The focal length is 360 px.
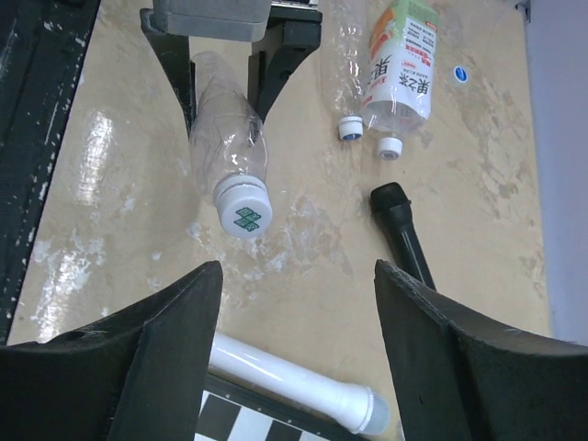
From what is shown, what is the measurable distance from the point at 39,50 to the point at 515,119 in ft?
2.314

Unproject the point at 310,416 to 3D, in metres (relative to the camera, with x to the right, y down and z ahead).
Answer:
(0.010, 0.199, 0.375)

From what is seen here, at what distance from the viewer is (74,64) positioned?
374 mm

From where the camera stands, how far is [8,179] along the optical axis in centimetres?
33.0

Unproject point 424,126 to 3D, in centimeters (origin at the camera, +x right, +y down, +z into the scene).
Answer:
(18.9, -15.2, 55.0)

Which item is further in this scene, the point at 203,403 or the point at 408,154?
the point at 408,154

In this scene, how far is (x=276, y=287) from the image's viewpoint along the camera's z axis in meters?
0.411

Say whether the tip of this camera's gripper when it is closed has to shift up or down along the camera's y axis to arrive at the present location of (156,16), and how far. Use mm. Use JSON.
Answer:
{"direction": "up", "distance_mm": 95}

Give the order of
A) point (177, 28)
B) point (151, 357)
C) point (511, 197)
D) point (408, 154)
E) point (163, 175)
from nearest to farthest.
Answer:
point (151, 357) → point (177, 28) → point (163, 175) → point (408, 154) → point (511, 197)

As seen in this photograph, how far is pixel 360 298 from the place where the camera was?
1.471ft

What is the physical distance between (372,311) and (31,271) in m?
0.364

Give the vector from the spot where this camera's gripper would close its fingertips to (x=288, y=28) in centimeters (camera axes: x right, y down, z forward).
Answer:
(-0.5, -12.0, 3.6)

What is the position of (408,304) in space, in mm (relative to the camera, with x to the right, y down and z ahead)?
(30, 22, 102)

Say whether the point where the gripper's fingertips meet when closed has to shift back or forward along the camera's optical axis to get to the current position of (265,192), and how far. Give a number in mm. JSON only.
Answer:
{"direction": "forward", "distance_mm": 55}

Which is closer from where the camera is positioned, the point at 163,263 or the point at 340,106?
the point at 163,263

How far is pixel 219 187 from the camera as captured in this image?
20.1 centimetres

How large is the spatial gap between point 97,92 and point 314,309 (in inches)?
13.21

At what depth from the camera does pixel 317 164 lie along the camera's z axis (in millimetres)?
463

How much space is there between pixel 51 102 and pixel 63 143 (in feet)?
0.142

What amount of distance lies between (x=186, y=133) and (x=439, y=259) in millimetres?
373

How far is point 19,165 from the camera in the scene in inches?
13.23

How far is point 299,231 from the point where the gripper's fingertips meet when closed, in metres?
0.286

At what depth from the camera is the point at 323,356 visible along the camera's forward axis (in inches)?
16.35

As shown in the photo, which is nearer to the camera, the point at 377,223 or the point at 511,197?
the point at 377,223

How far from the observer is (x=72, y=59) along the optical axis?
0.373m

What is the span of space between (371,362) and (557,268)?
38.6 cm

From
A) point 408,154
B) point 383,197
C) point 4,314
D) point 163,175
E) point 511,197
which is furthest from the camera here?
point 511,197
